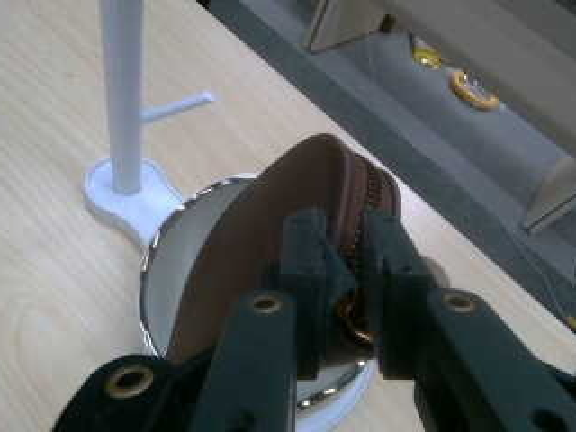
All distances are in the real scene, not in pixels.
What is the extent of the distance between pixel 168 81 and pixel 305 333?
383mm

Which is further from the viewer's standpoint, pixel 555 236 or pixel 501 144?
pixel 501 144

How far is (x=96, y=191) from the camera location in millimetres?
290

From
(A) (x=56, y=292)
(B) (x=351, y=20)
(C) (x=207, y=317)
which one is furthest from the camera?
(B) (x=351, y=20)

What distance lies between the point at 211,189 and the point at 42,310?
0.455ft

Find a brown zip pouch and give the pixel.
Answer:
[283,216]

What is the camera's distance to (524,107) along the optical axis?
142.3 cm

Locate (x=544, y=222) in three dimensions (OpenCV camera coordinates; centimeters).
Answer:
(104.1, 2.5, 153.8)

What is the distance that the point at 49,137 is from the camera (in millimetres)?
319

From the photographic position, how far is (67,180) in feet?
0.99

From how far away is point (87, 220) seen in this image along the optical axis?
29.0 cm

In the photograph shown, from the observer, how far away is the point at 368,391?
283mm

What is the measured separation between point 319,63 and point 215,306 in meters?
1.85

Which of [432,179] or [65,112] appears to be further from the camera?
[432,179]

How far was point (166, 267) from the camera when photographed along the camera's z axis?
0.20m

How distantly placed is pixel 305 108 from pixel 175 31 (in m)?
0.17

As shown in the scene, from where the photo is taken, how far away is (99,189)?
0.956 ft

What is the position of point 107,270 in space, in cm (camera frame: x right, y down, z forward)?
(-12.4, 3.8, 27.3)
